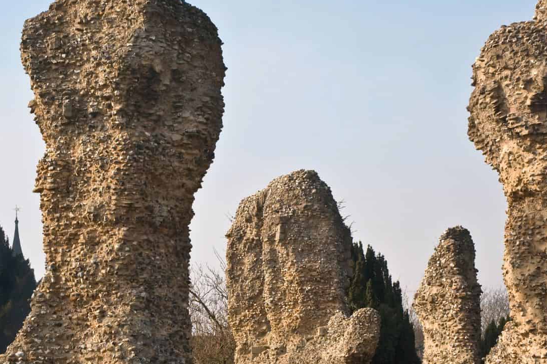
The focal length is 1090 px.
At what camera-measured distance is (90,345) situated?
11507mm

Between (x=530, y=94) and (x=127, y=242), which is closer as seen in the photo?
(x=127, y=242)

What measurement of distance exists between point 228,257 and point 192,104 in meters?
14.2

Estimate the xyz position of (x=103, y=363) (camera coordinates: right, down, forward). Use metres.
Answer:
(-1.79, 1.91, 11.33)

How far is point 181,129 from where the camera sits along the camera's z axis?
12.1 meters

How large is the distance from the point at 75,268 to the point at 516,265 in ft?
19.2

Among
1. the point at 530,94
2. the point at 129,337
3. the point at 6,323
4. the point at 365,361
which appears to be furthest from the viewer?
the point at 6,323

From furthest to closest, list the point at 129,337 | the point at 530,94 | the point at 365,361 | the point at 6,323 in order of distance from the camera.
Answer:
the point at 6,323 > the point at 365,361 > the point at 530,94 > the point at 129,337

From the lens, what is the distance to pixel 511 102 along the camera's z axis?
14.4 m

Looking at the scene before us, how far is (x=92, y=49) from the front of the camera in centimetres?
1237

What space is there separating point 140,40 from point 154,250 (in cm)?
232

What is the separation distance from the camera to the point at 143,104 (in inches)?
473

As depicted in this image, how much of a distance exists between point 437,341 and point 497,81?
6584 mm

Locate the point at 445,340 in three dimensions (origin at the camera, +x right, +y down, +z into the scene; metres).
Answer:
(3.07, 2.82, 19.37)

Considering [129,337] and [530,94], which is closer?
[129,337]

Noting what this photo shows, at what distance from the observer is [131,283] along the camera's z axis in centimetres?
1154

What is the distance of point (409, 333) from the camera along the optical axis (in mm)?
28745

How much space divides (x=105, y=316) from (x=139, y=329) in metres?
0.45

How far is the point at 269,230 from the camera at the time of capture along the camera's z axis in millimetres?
24032

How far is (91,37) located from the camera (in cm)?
1242

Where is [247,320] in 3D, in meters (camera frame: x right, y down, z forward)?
(-0.62, 3.25, 25.44)

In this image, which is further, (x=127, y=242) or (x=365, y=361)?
(x=365, y=361)

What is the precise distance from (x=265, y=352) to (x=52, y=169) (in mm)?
13676
